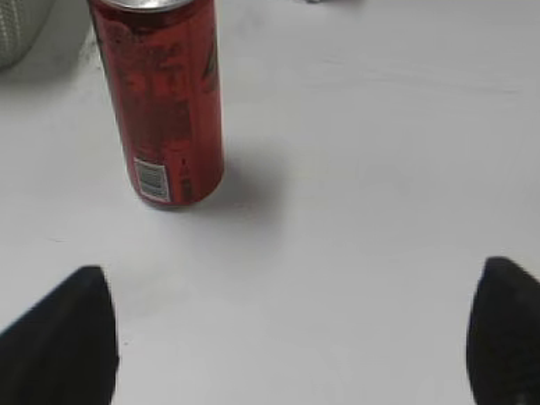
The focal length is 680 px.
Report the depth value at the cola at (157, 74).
around 30.5 centimetres
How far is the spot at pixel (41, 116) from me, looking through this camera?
around 42.9 centimetres
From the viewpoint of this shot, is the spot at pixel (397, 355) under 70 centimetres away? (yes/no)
yes
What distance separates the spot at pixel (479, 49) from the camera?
around 47.2 centimetres
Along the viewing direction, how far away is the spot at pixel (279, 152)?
around 41.4 centimetres
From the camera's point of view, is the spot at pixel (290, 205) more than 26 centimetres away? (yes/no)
yes
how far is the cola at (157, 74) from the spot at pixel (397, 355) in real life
around 17.6 centimetres
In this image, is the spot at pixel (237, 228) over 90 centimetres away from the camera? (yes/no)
no
